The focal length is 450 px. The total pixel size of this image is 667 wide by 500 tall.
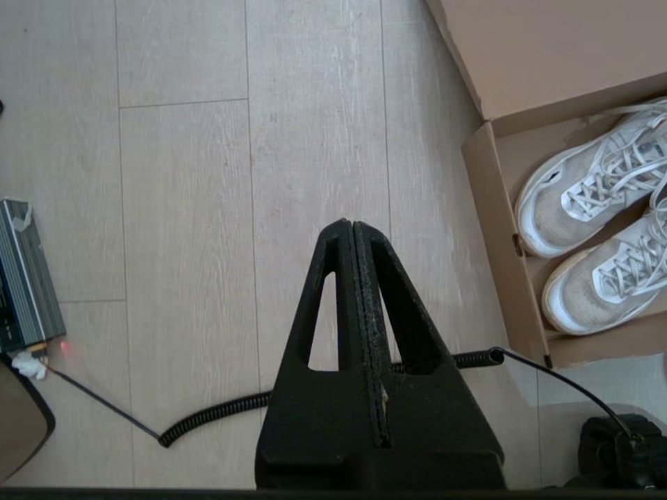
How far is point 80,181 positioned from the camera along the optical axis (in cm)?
68.3

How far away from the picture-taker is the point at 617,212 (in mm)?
611

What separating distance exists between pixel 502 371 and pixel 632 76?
418 millimetres

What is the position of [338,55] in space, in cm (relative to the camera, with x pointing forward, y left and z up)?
(68.4, -0.6, 29.3)

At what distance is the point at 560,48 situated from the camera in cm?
57.5

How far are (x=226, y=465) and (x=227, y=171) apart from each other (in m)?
0.452

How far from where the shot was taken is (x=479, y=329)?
0.672 meters

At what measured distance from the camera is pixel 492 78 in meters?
0.564

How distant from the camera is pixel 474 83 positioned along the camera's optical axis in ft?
1.839

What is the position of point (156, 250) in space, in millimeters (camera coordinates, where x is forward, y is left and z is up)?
(683, 274, -1)

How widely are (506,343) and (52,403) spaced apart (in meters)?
0.713

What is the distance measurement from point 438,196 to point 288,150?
0.768 ft

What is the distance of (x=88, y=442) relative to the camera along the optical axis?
690mm

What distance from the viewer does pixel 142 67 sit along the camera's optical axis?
0.684m

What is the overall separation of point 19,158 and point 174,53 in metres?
0.295

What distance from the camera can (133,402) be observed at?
26.94 inches

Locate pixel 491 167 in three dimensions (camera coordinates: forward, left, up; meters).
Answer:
(0.581, -0.199, 0.104)

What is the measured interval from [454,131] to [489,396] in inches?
15.50
